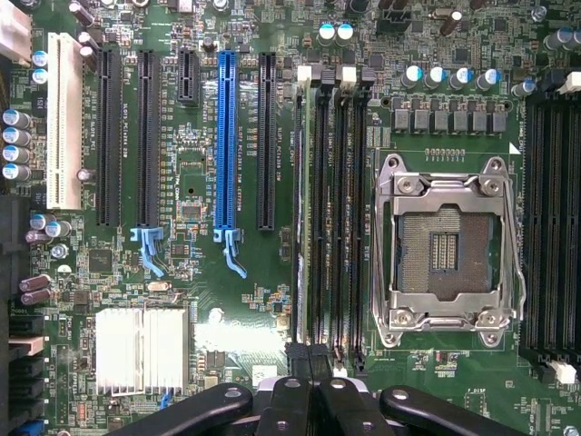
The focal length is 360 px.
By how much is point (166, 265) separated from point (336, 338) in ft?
0.33

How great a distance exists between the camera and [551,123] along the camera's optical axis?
0.631 feet

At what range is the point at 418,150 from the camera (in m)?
0.19

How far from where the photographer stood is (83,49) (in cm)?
17.7

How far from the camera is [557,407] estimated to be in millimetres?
198

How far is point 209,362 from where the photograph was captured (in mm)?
192

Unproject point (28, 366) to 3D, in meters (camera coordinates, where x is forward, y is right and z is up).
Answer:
(0.183, -0.135, -0.075)

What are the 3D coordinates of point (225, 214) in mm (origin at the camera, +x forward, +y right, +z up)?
(187, -34, 4)

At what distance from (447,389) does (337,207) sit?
11.8 cm

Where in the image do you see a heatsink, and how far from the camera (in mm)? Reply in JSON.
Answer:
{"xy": [142, 349], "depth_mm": 183}

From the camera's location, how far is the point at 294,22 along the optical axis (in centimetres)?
19.1

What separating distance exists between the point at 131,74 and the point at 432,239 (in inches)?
7.23

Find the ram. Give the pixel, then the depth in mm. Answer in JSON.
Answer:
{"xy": [300, 227], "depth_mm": 192}

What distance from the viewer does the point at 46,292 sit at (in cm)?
18.7

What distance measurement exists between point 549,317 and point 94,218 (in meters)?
0.25

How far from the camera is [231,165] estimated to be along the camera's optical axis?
0.611ft
